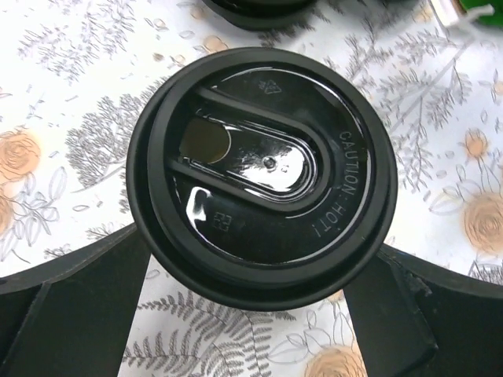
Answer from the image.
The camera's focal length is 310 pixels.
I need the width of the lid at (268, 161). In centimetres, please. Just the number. 8.3
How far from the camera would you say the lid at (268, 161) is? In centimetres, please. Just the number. 10.2
